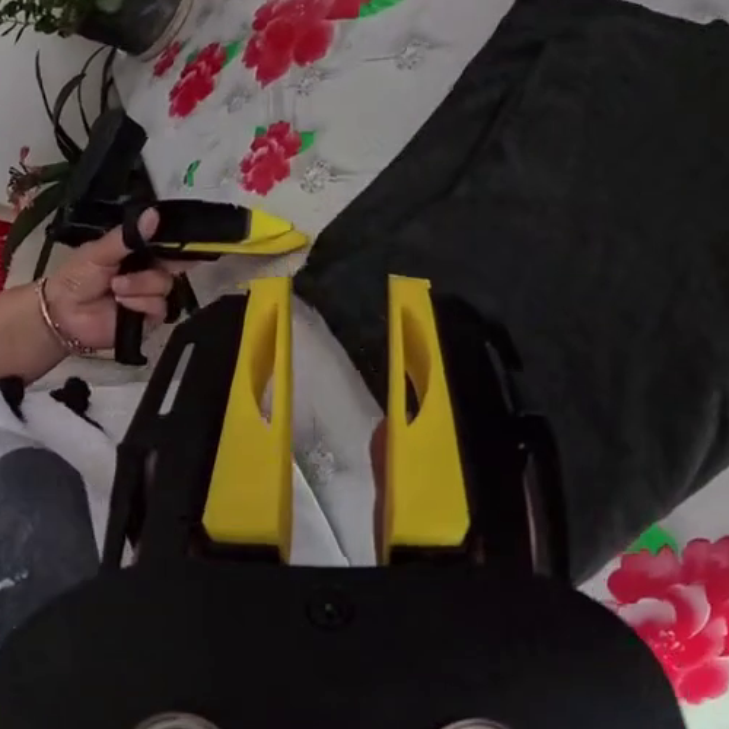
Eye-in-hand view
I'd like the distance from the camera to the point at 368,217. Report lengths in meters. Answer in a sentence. Seen from the camera, the point at 368,217 lies at a depth of 0.292 m.
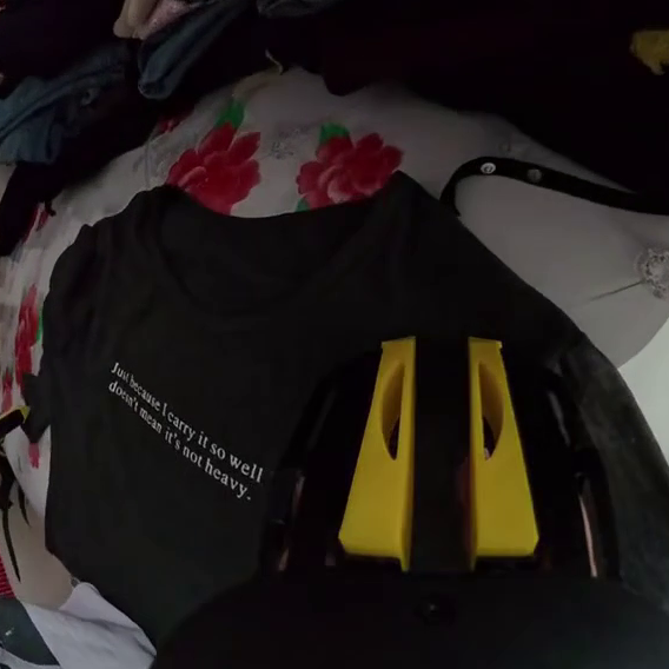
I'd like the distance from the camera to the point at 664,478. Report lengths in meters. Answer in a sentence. Seen from the camera, the point at 664,478 lies at a depth of 0.109 m.
